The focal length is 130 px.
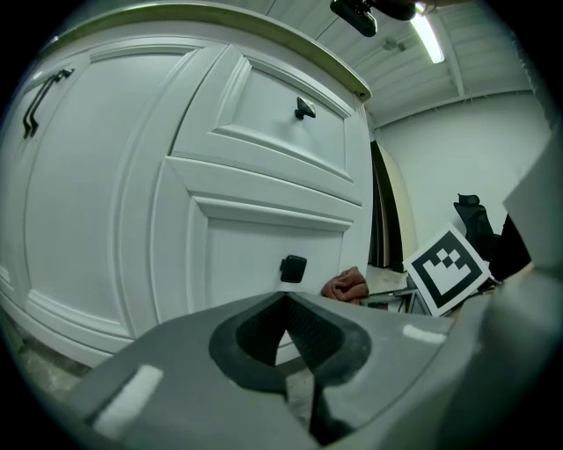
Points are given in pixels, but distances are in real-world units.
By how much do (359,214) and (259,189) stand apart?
18.8 cm

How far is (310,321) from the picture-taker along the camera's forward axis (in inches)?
2.89

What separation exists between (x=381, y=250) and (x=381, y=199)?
2.104 ft

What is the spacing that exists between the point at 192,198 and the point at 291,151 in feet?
0.410

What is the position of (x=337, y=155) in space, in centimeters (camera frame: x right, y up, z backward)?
(9.5, 12.0, -20.1)

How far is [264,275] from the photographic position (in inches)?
5.62

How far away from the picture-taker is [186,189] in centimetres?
9.9

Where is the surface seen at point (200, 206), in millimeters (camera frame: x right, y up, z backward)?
(-72, 17, -106)

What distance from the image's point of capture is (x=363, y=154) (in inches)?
9.34

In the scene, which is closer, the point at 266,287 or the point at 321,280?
the point at 266,287

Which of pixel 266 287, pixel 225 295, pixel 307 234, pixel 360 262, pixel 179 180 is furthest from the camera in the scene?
pixel 360 262

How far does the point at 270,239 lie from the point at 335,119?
0.817 feet

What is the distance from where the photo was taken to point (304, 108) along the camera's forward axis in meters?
0.147

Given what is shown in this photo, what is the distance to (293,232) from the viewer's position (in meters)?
0.159

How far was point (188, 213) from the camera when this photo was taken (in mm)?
101

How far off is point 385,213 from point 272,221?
1798mm

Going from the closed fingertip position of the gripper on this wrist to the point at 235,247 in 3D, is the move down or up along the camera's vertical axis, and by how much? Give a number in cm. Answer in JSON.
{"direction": "up", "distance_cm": 3.1}

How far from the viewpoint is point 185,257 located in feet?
0.328

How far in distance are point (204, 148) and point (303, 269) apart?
0.542ft

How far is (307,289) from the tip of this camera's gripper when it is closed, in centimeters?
7.8

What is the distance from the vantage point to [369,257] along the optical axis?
4.863 feet

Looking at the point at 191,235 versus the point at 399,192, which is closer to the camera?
the point at 191,235

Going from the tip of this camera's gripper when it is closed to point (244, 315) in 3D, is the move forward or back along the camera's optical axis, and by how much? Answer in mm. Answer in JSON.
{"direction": "back", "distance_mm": 43}

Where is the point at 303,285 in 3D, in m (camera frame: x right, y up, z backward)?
(0.030, -0.082, -0.170)

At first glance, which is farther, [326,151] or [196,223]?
[326,151]

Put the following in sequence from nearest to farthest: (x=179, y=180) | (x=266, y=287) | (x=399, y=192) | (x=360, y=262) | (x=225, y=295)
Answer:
(x=179, y=180)
(x=225, y=295)
(x=266, y=287)
(x=360, y=262)
(x=399, y=192)

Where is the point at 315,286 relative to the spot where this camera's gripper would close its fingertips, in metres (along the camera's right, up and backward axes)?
(0.041, -0.035, -0.071)
